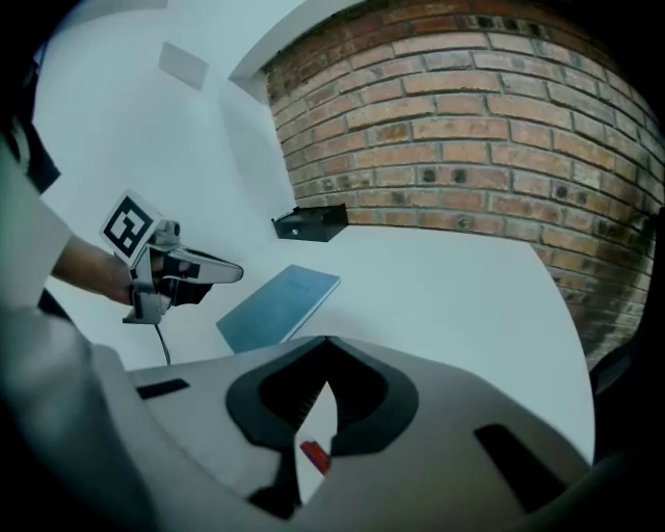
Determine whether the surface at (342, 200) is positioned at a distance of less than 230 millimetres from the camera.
Nope.
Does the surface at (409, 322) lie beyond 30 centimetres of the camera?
Nope.
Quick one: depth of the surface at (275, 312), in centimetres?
25.0
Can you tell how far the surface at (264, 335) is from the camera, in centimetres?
21.2
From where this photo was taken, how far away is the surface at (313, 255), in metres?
0.420
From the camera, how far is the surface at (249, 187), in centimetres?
48.8
